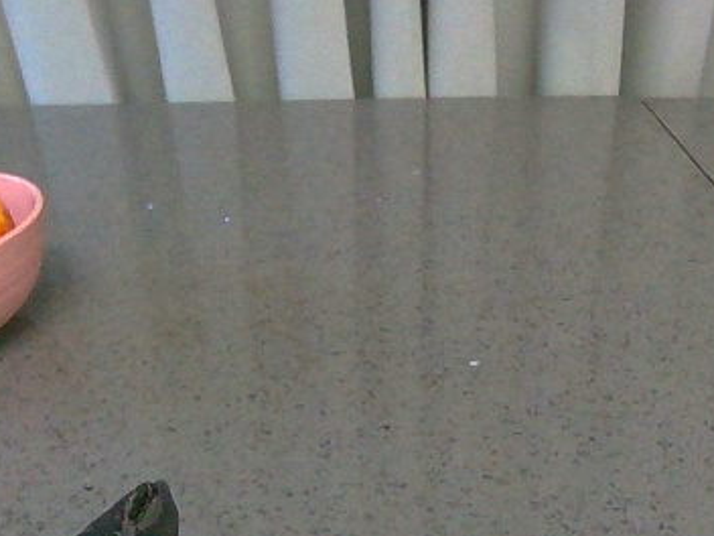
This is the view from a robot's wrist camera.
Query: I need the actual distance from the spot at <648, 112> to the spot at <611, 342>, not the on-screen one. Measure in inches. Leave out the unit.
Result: 14.6
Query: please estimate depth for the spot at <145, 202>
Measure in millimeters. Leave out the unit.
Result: 534
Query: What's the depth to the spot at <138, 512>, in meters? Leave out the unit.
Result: 0.092
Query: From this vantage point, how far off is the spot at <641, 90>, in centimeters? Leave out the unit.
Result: 72.4
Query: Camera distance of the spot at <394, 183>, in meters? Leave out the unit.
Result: 0.544
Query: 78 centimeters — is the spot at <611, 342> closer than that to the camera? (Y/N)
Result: Y.
